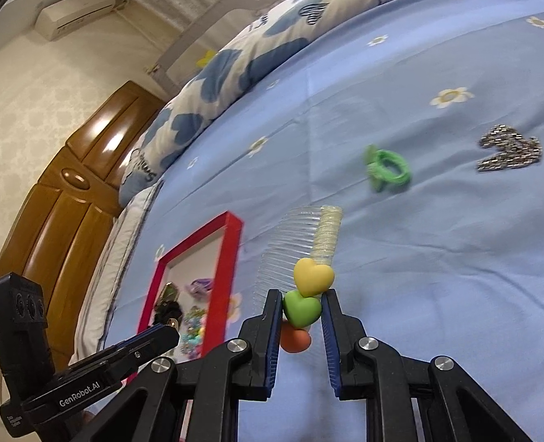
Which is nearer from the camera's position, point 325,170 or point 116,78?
point 325,170

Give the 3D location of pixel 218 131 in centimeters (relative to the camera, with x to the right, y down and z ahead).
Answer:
(-16.8, -27.4, 73.4)

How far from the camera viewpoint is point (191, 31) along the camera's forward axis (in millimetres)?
1216

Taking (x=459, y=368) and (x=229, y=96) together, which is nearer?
(x=459, y=368)

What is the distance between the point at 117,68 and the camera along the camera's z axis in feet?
4.645

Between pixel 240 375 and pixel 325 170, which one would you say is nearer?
pixel 240 375

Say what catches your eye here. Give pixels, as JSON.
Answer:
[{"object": "silver chain", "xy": [508, 151]}, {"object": "green hair tie", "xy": [388, 167]}, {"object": "clear hair comb", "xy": [290, 249]}]

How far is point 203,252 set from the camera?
0.379 meters

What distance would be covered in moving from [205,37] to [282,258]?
1624 millimetres

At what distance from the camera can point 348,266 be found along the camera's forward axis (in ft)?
0.634

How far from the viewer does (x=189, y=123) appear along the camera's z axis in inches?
33.69

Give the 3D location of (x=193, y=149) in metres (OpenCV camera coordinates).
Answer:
(-0.280, -0.252, 0.841)

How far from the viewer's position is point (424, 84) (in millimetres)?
239

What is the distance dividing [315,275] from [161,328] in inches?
5.47

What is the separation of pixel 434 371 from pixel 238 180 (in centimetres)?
40.3

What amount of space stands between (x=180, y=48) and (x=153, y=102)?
428mm

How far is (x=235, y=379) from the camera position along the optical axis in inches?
2.65

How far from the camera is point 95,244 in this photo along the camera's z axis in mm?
988
